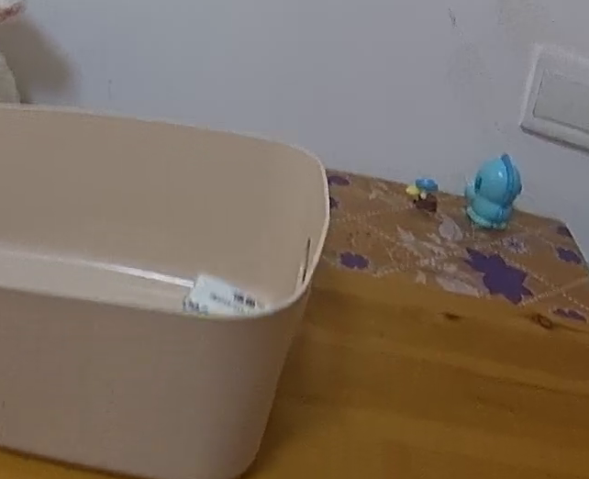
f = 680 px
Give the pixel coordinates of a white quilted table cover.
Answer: I can't answer that: there isn't a white quilted table cover in the photo.
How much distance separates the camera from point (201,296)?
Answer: Approximately 11.5 inches.
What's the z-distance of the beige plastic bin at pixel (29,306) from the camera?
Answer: Approximately 10.0 inches.
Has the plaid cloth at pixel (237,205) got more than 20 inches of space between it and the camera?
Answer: I can't answer that: there isn't a plaid cloth in the photo.
